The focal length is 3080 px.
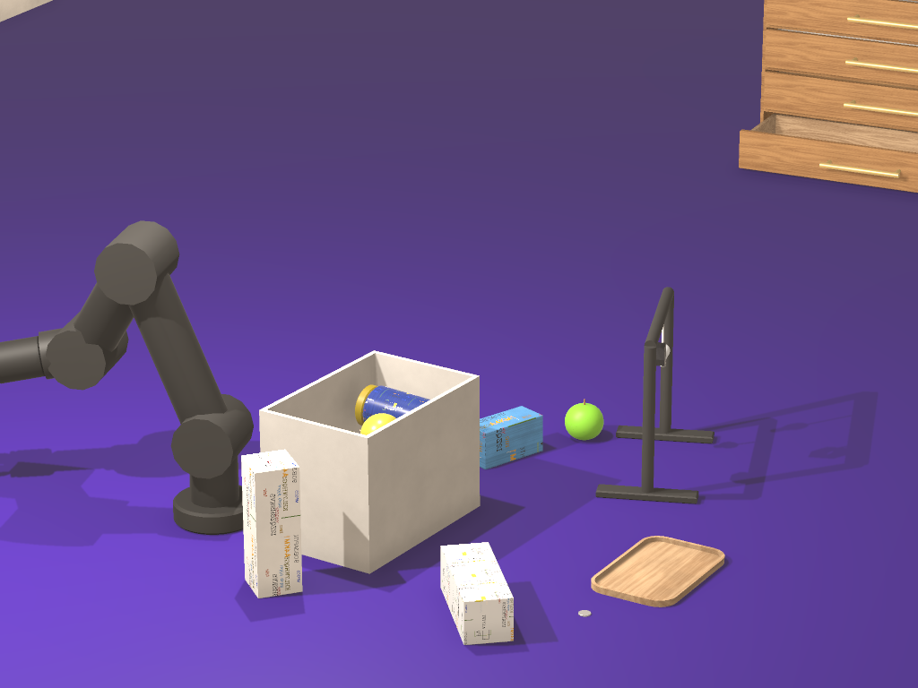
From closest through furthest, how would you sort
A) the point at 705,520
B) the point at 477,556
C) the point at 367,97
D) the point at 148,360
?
the point at 477,556
the point at 705,520
the point at 148,360
the point at 367,97

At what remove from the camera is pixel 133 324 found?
5604 mm

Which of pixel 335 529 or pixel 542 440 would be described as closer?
pixel 335 529

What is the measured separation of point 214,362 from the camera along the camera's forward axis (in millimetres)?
5425

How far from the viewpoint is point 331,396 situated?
4772 millimetres

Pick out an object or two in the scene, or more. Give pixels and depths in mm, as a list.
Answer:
- tray (657, 571): 4603 mm

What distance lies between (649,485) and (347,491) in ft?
1.77

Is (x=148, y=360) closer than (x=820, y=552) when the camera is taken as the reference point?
No

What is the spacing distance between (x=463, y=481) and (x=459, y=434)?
83mm

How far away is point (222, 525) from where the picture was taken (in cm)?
473.0

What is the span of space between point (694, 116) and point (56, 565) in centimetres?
260.3

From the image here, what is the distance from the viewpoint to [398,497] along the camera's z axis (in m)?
4.63

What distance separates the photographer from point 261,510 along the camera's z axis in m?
4.48

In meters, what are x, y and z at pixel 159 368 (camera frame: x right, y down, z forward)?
(-0.458, 0.038, 4.693)

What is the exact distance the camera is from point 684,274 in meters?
5.85

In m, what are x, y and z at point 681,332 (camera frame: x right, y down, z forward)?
(0.402, -0.020, 5.556)

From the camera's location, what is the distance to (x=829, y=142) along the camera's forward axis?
6.34m

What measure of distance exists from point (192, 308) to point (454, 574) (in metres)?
1.40
